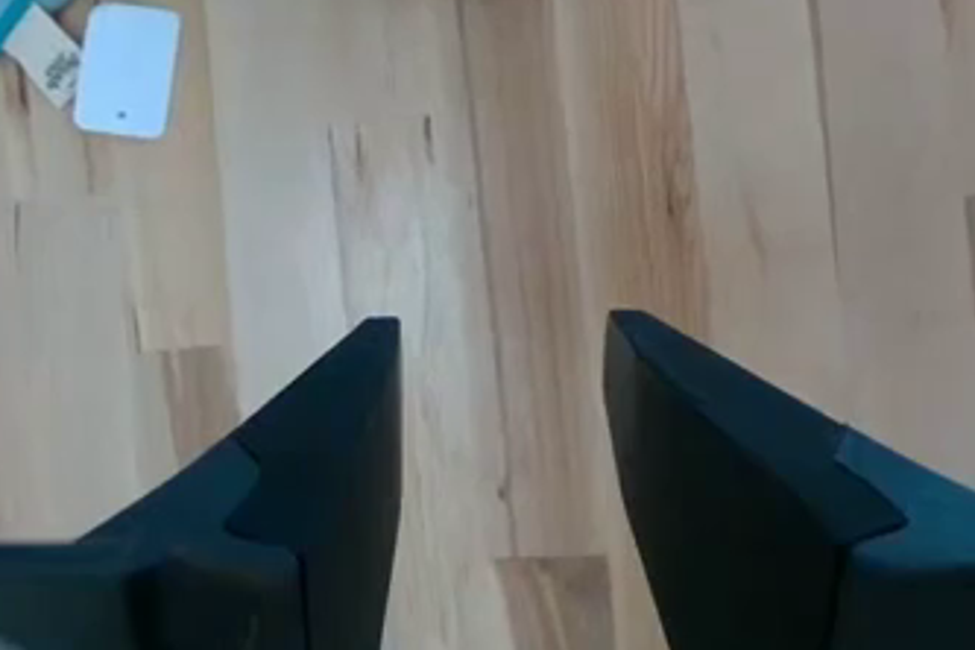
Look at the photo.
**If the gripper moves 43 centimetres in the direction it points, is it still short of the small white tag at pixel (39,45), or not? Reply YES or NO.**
NO

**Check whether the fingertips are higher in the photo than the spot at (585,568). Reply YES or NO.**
YES.

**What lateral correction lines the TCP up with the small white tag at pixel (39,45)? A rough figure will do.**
16 centimetres left or so.

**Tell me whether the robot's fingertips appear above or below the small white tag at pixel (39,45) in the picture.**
The robot's fingertips appear below the small white tag at pixel (39,45) in the picture.

